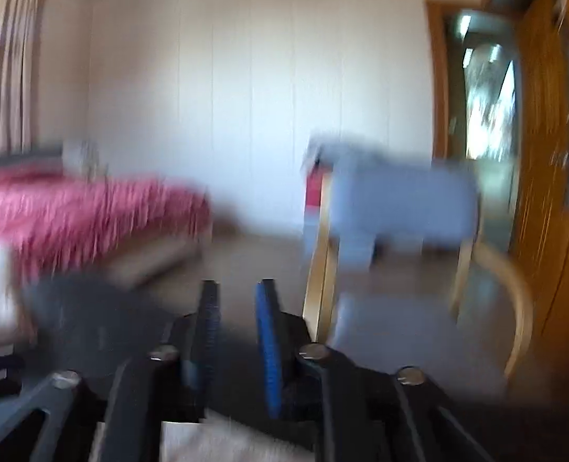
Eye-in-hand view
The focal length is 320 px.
What's the straight distance from the red cover at 60,212 over to the blue-cushioned wooden chair at 397,202 in meters? ~1.37m
What depth does the camera see the red cover at 60,212 at in meters? ~1.19m
Could you estimate how far pixel 189,11 is from the camera in meters? ~2.57m
Is the blue-cushioned wooden chair at 397,202 nearer to the point the photo was taken from than pixel 458,3? Yes
Which of pixel 507,185 and pixel 466,236 is at the front, depth-wise? Pixel 466,236
